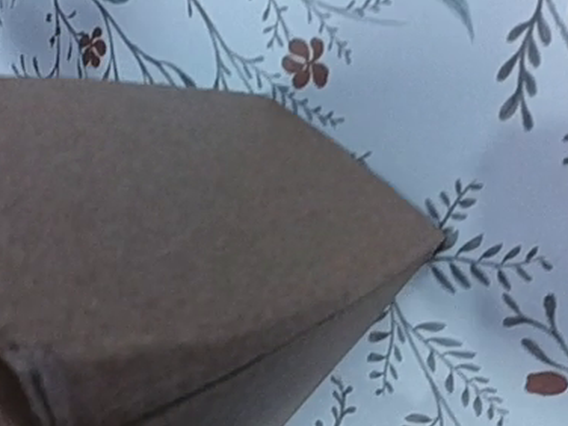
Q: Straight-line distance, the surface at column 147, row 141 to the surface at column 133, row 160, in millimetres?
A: Approx. 7 mm.
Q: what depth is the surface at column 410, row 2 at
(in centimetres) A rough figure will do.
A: Approx. 11 cm.
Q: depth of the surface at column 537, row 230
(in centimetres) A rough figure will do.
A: Approx. 11 cm.
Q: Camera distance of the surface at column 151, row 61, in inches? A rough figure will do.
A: Approx. 6 in.
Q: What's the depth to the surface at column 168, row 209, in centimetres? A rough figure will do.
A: Approx. 7 cm.
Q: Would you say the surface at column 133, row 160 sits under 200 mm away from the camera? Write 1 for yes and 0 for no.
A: 1
